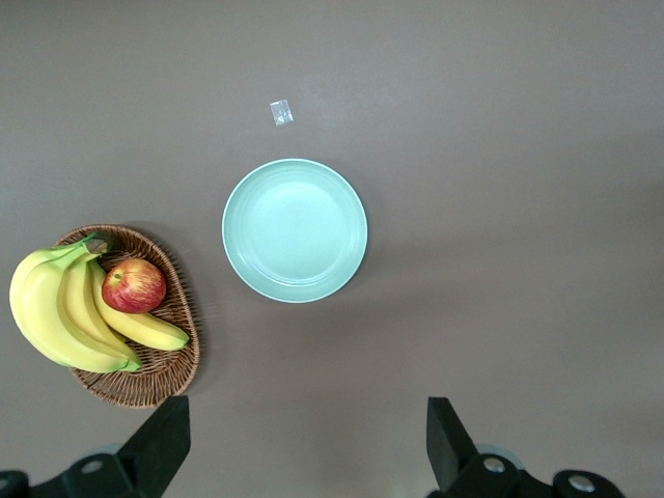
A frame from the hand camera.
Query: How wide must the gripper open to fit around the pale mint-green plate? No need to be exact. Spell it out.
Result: twenty centimetres
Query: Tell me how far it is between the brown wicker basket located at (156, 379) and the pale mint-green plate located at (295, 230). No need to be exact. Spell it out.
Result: thirty-two centimetres
